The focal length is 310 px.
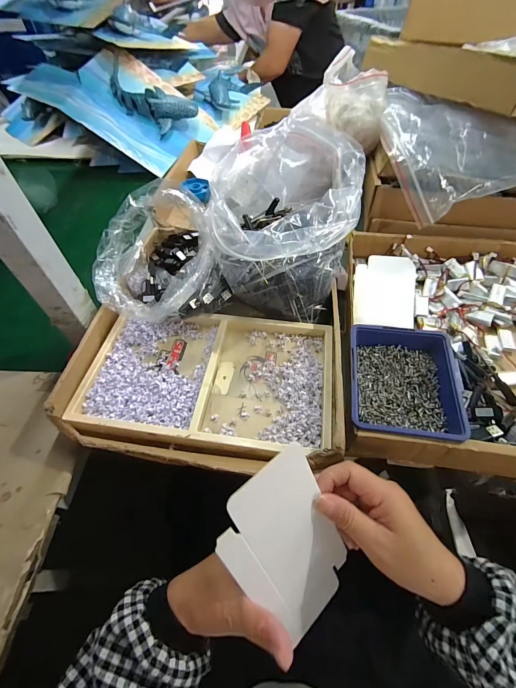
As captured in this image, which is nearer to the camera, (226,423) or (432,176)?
(226,423)

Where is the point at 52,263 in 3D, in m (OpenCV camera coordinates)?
(-0.240, -0.094, 0.361)

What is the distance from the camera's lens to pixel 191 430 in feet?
1.203

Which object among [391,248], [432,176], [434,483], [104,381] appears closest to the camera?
[104,381]

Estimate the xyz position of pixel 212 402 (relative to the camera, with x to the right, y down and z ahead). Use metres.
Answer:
(-0.061, 0.078, 0.408)

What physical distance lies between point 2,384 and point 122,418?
0.674 ft

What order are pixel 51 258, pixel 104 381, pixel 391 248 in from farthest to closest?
1. pixel 391 248
2. pixel 104 381
3. pixel 51 258

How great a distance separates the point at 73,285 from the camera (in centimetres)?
39.9

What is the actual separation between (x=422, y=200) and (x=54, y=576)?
0.824m

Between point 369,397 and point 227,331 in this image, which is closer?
point 369,397

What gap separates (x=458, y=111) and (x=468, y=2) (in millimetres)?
251

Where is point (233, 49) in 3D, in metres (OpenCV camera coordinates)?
(-0.124, -1.483, 1.550)

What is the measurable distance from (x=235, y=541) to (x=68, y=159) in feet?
3.577

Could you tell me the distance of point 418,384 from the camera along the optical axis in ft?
1.280

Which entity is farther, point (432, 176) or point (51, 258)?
point (432, 176)

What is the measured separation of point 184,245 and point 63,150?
676 millimetres

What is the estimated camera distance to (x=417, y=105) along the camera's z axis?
1.724 feet

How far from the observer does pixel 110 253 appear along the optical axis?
458mm

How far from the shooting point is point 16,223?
307 mm

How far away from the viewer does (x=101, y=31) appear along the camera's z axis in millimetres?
802

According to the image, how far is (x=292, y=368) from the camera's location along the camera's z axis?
43.1 cm

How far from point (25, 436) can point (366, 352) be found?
0.458 m

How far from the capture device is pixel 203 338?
0.470 meters
